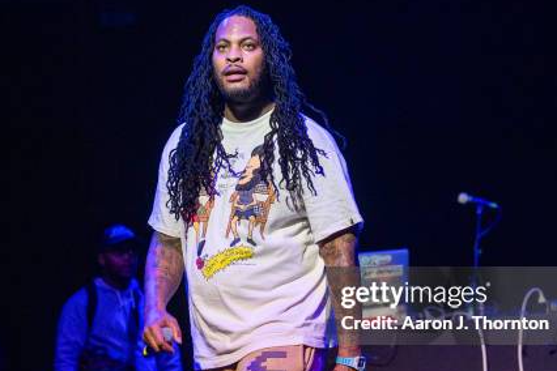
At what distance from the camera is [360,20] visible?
8.61 m

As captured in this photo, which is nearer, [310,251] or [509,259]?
[310,251]

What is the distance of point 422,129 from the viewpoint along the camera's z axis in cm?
859

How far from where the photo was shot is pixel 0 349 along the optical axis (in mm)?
7352

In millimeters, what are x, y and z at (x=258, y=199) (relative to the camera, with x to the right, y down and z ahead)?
(-69, 47, 3464)

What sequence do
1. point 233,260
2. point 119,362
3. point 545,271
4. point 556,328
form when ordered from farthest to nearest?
point 545,271 > point 119,362 > point 556,328 > point 233,260

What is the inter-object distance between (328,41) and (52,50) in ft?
8.30

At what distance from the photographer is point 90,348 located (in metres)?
6.82

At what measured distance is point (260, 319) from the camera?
333 cm

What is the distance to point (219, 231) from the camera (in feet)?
11.5

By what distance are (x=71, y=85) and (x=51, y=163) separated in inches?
29.1

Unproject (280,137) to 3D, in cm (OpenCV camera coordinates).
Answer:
(1, -17, 355)

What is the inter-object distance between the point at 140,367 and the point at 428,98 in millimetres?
3446

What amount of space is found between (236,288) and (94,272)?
6.04 meters

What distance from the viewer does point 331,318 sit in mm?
3536

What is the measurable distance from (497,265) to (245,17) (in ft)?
16.7

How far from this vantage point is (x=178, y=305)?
8.94m

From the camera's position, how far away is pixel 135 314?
6958 mm

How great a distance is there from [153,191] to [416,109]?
7.87 ft

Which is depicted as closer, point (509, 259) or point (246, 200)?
point (246, 200)

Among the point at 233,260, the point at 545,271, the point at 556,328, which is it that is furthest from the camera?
the point at 545,271

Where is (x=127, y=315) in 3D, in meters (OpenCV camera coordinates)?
(-1.04, 0.89, 6.91)
